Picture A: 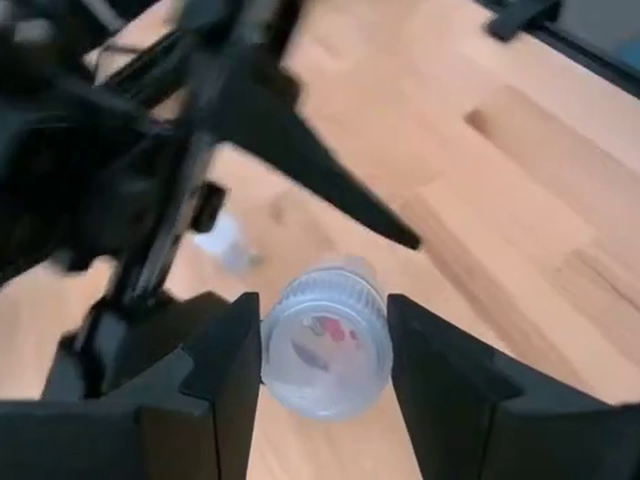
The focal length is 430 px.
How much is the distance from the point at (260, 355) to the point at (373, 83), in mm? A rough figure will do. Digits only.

353

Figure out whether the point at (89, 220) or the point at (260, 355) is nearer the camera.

point at (260, 355)

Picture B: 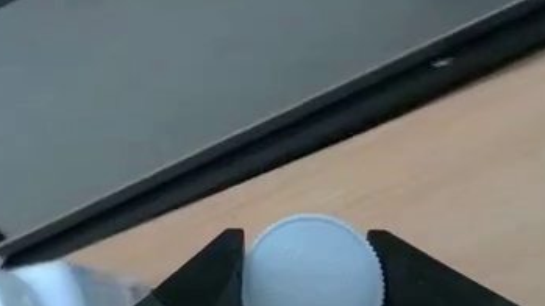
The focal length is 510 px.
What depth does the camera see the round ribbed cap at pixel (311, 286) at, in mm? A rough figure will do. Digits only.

90

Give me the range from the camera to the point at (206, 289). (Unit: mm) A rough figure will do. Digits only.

76

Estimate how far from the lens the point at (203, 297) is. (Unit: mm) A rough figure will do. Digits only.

74

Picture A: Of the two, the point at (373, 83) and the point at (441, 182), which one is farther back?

point at (373, 83)

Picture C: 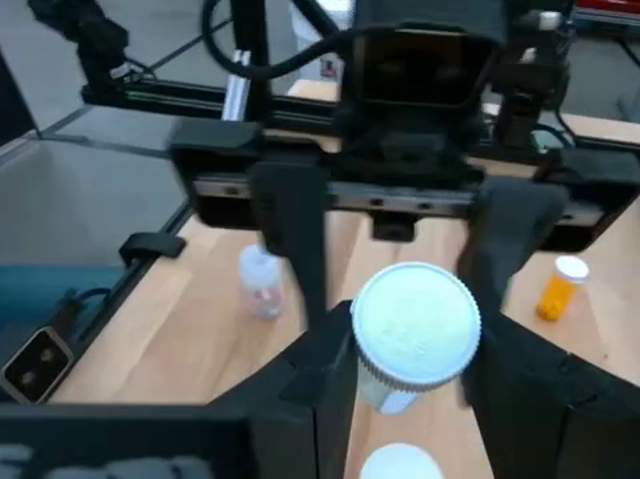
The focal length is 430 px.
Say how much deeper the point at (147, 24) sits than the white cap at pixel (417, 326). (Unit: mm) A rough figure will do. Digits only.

3444

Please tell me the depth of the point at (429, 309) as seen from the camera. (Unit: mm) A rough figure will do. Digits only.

91

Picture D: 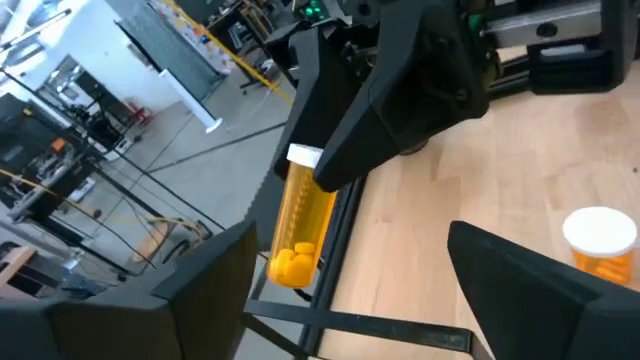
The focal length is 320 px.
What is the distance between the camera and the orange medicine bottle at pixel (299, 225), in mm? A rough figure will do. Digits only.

137

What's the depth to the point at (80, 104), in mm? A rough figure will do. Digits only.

4392

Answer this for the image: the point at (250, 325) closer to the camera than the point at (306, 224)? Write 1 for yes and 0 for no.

0

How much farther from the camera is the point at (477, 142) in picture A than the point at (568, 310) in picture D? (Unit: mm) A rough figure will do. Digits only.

282

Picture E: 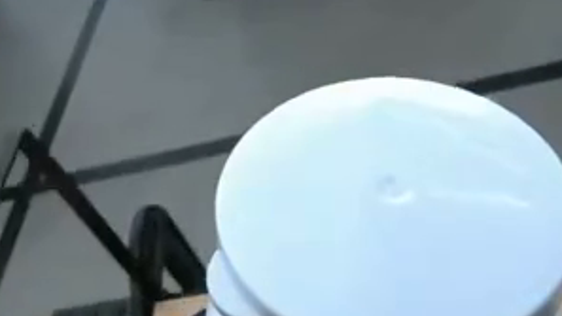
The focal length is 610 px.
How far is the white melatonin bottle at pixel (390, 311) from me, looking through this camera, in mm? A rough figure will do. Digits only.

59

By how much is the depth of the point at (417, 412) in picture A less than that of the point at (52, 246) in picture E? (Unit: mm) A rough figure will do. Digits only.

1712

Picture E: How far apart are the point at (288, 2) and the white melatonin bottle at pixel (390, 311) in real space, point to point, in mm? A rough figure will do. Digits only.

2300

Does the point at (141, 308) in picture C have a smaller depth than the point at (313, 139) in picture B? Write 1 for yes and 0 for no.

0

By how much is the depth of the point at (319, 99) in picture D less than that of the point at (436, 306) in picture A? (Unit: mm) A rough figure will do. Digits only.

140

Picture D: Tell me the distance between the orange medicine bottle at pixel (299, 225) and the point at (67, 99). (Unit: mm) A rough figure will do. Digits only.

5494

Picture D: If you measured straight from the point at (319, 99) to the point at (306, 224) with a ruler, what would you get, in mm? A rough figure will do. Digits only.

63

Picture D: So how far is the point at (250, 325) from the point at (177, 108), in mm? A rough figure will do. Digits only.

5700

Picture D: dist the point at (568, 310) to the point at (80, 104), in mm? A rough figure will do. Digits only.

5595

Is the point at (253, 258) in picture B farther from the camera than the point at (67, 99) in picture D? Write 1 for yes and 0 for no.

0

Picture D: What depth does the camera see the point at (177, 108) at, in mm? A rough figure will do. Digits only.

5312

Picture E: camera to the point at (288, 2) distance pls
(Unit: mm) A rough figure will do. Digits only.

2289

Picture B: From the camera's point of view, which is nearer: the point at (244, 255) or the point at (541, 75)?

point at (244, 255)

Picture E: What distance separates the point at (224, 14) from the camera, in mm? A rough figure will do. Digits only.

2381

